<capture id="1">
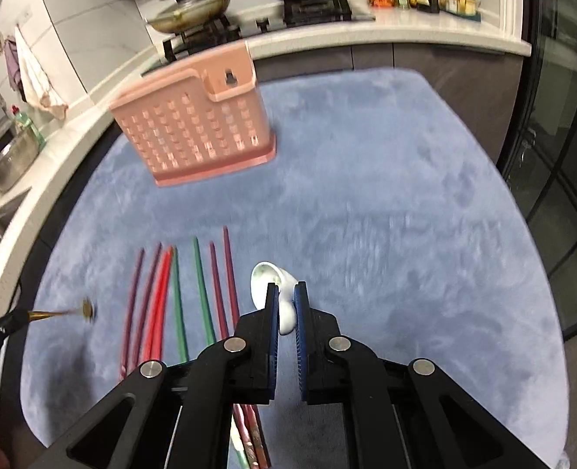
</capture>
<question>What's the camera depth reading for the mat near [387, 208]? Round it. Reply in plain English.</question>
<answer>Close to 26 cm.</answer>
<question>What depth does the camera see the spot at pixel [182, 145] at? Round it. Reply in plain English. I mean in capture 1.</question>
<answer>Somewhere near 31 cm.</answer>
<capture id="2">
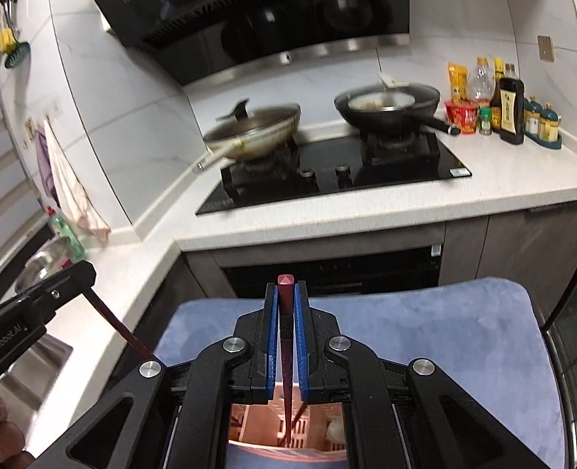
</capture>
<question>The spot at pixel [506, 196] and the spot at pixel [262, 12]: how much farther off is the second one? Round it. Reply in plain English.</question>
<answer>It's 18 cm farther away.</answer>
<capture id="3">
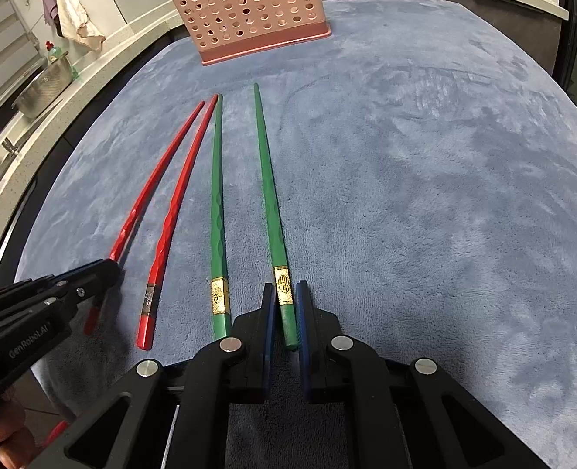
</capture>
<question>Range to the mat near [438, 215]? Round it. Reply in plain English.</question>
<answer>Looks like 13 cm.</answer>
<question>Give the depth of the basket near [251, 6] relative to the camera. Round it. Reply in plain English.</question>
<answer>24 cm, roughly.</answer>
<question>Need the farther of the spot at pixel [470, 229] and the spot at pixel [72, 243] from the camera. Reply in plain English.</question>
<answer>The spot at pixel [72, 243] is further away.</answer>
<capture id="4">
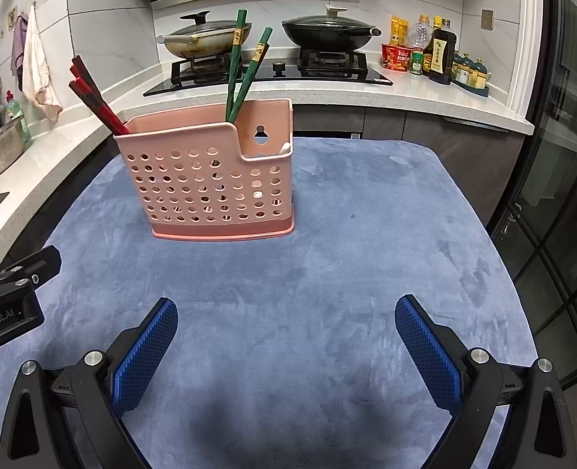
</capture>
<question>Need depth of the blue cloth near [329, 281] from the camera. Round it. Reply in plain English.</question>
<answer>Its depth is about 27 cm.</answer>
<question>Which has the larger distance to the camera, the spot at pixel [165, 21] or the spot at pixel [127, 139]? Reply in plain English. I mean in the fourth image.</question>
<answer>I think the spot at pixel [165, 21].</answer>
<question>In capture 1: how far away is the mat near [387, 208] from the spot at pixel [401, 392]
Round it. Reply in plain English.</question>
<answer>They're about 22 cm apart.</answer>
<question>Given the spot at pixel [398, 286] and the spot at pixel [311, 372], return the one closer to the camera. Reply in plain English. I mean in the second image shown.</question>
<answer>Should be the spot at pixel [311, 372].</answer>
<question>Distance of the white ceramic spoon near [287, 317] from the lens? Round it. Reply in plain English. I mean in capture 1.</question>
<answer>Roughly 18 cm.</answer>
